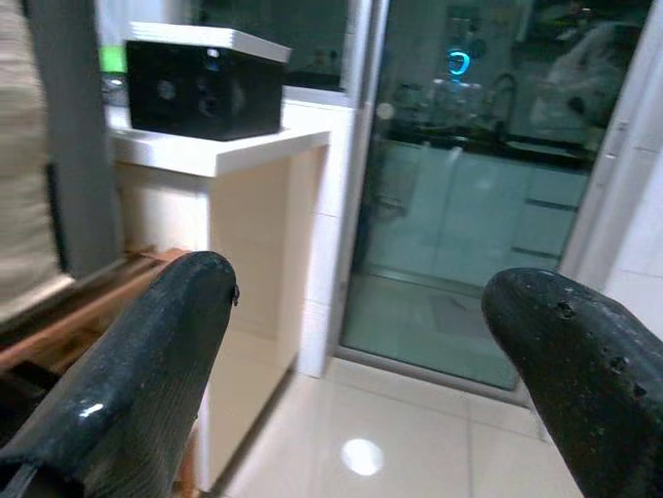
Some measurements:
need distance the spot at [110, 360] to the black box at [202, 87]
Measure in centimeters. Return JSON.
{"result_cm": 67.2}
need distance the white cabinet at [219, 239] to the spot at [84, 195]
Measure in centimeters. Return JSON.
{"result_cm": 23.2}
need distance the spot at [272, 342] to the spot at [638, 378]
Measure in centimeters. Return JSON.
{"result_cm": 98.8}
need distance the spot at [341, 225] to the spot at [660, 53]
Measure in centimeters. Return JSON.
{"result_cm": 80.9}
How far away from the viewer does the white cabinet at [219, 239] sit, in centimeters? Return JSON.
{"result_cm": 66.3}
